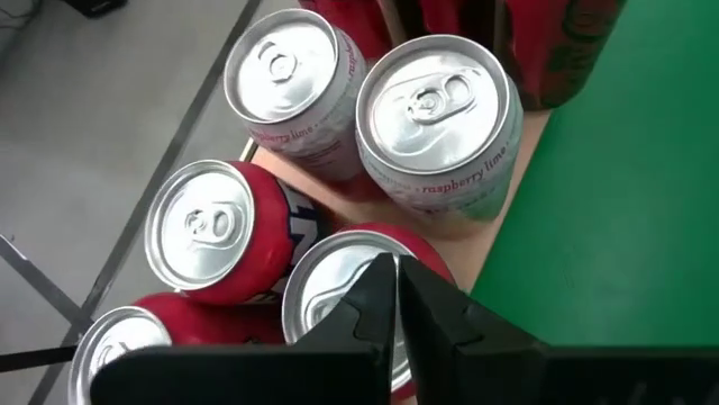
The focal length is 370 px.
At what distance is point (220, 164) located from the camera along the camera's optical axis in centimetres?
15.0

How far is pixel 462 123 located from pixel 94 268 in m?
1.845

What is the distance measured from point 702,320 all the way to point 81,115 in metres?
2.262

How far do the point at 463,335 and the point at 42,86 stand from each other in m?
2.590

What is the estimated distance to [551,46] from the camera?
16.7cm

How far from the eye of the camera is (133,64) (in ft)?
5.639

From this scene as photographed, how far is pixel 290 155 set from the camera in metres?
0.164

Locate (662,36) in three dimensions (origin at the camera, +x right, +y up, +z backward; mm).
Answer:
(217, 123, -261)

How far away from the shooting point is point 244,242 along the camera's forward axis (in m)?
0.139

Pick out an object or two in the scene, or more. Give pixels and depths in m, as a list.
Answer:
- red can [336,280]: 0.122 m

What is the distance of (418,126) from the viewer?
4.99 inches

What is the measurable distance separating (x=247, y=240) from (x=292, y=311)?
1.28 inches

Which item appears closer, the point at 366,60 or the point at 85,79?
the point at 366,60

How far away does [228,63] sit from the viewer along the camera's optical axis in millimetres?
159

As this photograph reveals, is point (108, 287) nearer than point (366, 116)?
No

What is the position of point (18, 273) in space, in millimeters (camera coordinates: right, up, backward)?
(-1580, -311, -1655)

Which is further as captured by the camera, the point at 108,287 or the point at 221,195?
the point at 108,287

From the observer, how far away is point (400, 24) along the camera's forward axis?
0.204 m
